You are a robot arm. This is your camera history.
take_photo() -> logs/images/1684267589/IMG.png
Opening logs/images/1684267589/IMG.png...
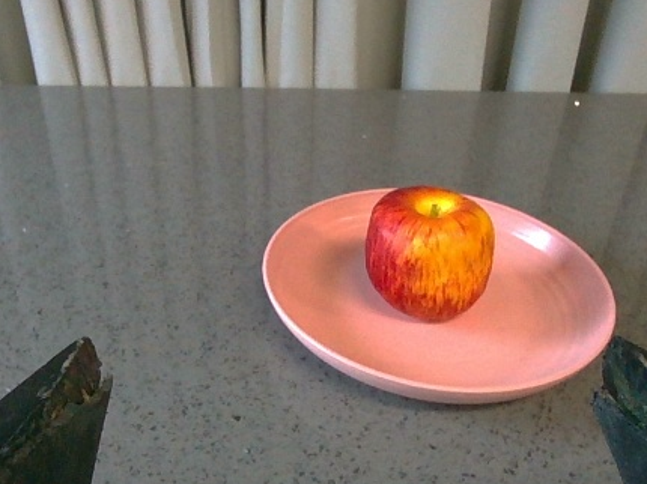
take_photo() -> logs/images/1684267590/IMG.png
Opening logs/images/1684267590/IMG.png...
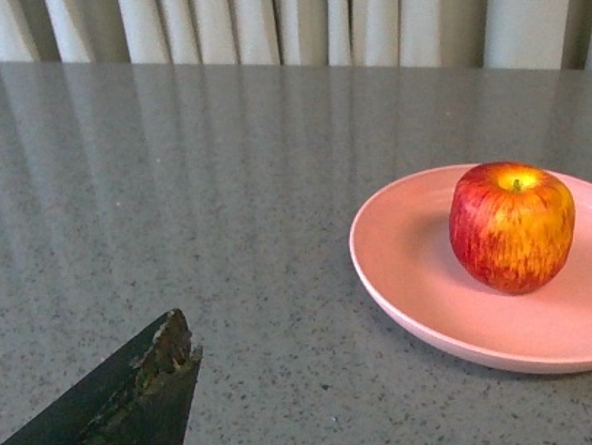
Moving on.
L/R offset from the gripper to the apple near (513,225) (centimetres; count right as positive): 6.6
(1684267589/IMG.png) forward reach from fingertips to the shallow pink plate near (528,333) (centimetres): 17.7
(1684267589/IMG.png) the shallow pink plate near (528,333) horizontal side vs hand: right
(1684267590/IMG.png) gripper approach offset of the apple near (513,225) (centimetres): 17.8
